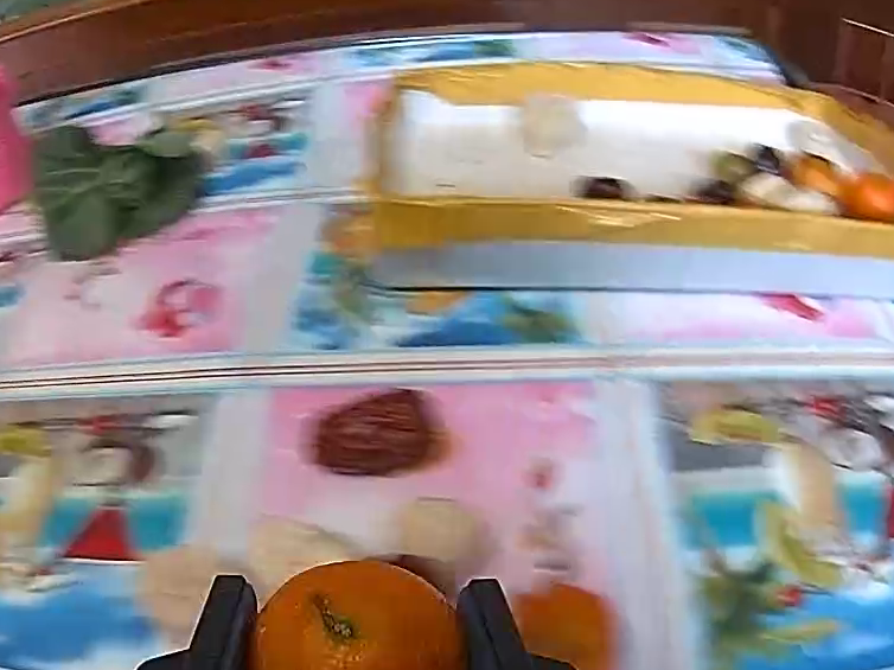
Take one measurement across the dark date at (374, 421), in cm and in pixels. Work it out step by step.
Actual size ≈ 2.9 cm
Edge pixels: (370, 392), (382, 476)
Apparent size = √((382 − 370)² + (476 − 392)²) = 85 px
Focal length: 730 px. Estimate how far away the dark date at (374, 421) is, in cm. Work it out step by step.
Depth = focal length × actual size / apparent size = 730 × 2.9 / 85 = 24.9 cm
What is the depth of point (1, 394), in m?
0.316
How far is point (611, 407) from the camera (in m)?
0.258
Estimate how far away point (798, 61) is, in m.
1.057
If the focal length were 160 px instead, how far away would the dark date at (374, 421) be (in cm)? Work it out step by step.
Depth = focal length × actual size / apparent size = 160 × 2.9 / 85 = 5.5 cm
